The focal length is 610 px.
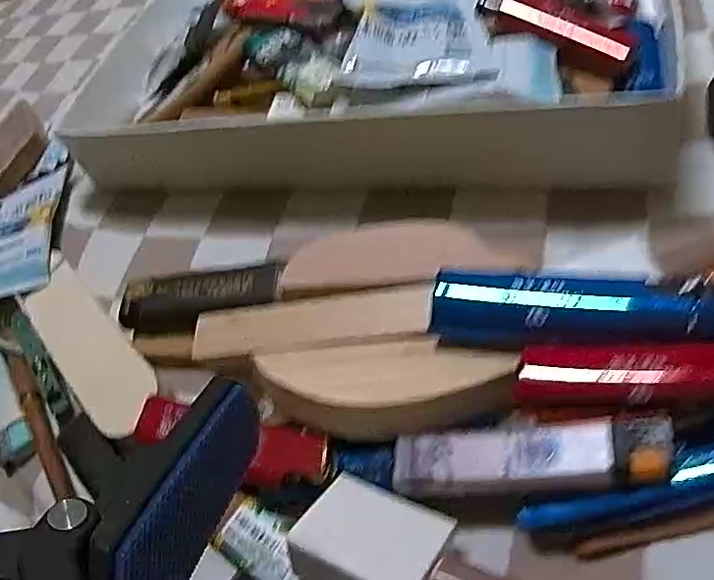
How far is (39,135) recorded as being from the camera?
34.8cm

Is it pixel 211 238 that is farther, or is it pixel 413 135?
pixel 211 238

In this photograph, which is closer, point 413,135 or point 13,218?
point 413,135

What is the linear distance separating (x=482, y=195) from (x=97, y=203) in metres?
0.222

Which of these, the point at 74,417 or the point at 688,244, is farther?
the point at 74,417

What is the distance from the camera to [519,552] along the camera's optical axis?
0.163 m

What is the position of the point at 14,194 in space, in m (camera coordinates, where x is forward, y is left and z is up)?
(0.334, 0.219, 0.049)

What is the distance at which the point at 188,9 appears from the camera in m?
0.386

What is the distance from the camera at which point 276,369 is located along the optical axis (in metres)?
0.196

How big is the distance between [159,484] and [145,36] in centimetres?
34.4

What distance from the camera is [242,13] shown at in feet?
1.016

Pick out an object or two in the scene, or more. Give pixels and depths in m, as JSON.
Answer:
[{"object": "small white box", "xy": [367, 547], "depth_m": 0.156}]

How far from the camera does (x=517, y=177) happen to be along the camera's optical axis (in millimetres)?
230

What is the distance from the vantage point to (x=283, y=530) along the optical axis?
0.185 m

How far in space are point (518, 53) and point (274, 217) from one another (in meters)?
0.131

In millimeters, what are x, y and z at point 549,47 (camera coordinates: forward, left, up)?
(246, -83, 109)

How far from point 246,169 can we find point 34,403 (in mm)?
148

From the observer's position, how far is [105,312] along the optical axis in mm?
259
